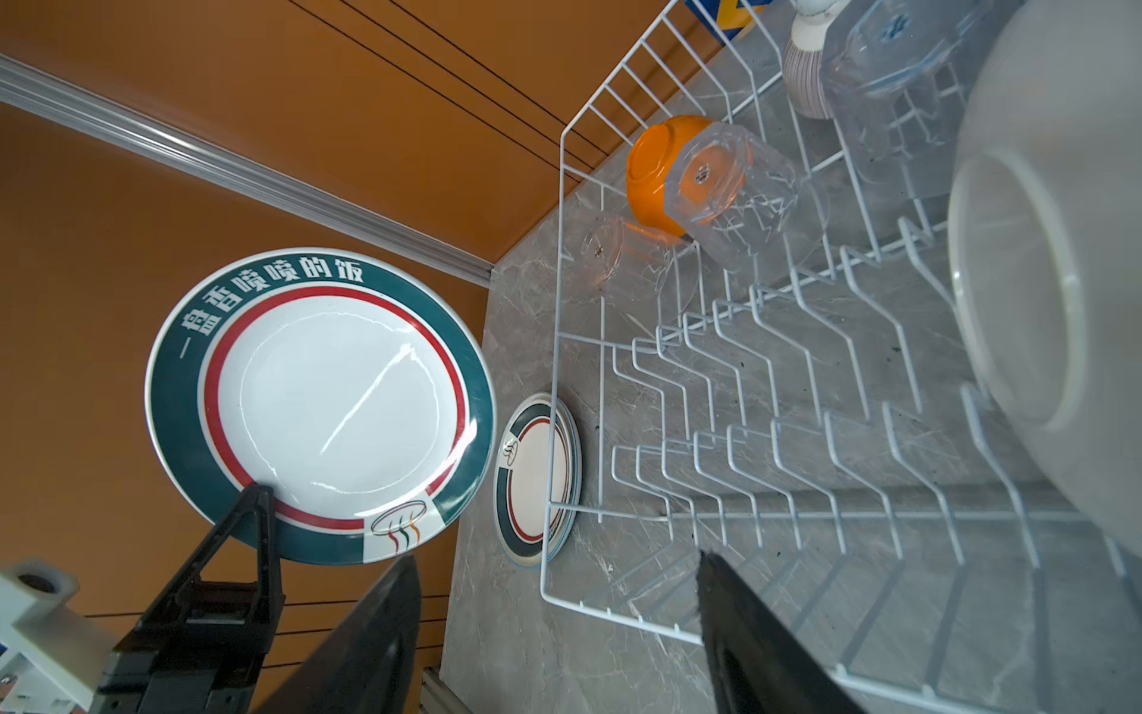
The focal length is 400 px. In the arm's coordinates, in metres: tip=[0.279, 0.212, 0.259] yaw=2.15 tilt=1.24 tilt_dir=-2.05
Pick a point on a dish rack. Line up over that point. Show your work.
Dish rack: at (803, 440)
Where the gripper would land: (922, 575)
Error right in the picture ~ -0.040 m
Error up in the picture ~ 0.080 m
Picture right, in the arm's axes = (cos(yaw), sin(yaw)) = (cos(2.15), sin(2.15)) = (-0.547, 0.837)
Picture up, in the arm's axes = (-sin(yaw), cos(yaw)) = (-0.837, -0.547)
Move = error right * picture right + error up * picture up = -0.040 * (-0.547, 0.837) + 0.080 * (-0.837, -0.547) = (-0.045, -0.077) m
Goal = tip + move = (0.279, 0.212) + (-0.045, -0.077) = (0.234, 0.135) m
Length of the move = sqrt((-0.045)**2 + (-0.077)**2) = 0.089 m
Lined up already (within 0.02 m)? 0.089 >= 0.02, so no
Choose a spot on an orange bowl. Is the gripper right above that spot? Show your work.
Orange bowl: at (660, 144)
Where the gripper would land: (922, 575)
Error right in the picture ~ -0.051 m
Error up in the picture ~ 0.331 m
Picture right, in the arm's axes = (cos(yaw), sin(yaw)) = (cos(2.15), sin(2.15)) = (-0.547, 0.837)
Picture up, in the arm's axes = (-sin(yaw), cos(yaw)) = (-0.837, -0.547)
Move = error right * picture right + error up * picture up = -0.051 * (-0.547, 0.837) + 0.331 * (-0.837, -0.547) = (-0.249, -0.224) m
Goal = tip + move = (0.279, 0.212) + (-0.249, -0.224) = (0.030, -0.012) m
Length of the move = sqrt((-0.249)**2 + (-0.224)**2) = 0.335 m
Lined up (within 0.02 m)? 0.335 >= 0.02, so no
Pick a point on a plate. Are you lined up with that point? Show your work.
Plate: at (319, 382)
Where the gripper would land: (922, 575)
Error right in the picture ~ -0.193 m
Error up in the picture ~ 0.106 m
Picture right, in the arm's axes = (cos(yaw), sin(yaw)) = (cos(2.15), sin(2.15)) = (-0.547, 0.837)
Picture up, in the arm's axes = (-sin(yaw), cos(yaw)) = (-0.837, -0.547)
Move = error right * picture right + error up * picture up = -0.193 * (-0.547, 0.837) + 0.106 * (-0.837, -0.547) = (0.017, -0.220) m
Goal = tip + move = (0.279, 0.212) + (0.017, -0.220) = (0.296, -0.008) m
Length of the move = sqrt(0.017**2 + (-0.220)**2) = 0.221 m
Lined up (within 0.02 m)? 0.221 >= 0.02, so no
